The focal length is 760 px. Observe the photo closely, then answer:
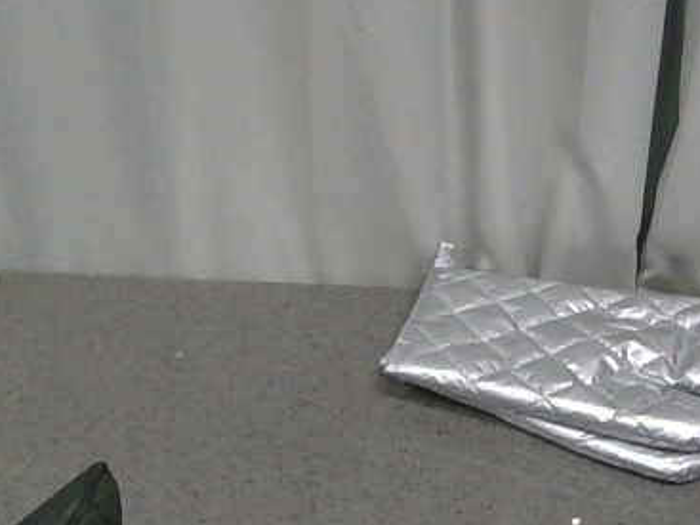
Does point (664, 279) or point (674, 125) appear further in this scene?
point (664, 279)

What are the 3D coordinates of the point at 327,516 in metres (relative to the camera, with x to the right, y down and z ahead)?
(-0.013, 0.146, 0.426)

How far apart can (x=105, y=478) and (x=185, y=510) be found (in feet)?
1.190

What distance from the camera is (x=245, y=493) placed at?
0.442 meters

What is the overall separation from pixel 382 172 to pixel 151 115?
185mm

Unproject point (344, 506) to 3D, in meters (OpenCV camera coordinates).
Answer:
(-0.003, 0.143, 0.434)

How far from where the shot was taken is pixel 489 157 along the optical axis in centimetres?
60.1

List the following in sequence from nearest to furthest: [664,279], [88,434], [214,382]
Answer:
[88,434]
[214,382]
[664,279]

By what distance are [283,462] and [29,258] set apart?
0.339m

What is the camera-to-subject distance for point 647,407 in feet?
1.533

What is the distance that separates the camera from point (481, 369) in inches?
19.55

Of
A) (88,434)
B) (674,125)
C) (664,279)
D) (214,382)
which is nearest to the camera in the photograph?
(88,434)

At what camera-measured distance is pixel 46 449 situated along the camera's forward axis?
47.4 cm

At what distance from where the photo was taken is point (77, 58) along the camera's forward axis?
0.588m

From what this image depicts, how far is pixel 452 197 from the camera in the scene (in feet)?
2.046

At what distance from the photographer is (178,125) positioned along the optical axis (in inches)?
23.90

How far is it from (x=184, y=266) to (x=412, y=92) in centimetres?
24.4

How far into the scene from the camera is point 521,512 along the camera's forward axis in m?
0.434

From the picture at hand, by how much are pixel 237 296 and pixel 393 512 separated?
10.56 inches

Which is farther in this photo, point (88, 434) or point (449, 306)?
point (449, 306)

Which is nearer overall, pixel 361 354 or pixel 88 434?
pixel 88 434

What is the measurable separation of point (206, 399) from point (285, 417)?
58 mm

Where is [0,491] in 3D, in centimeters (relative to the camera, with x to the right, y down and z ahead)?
(-20.9, 13.7, 44.3)
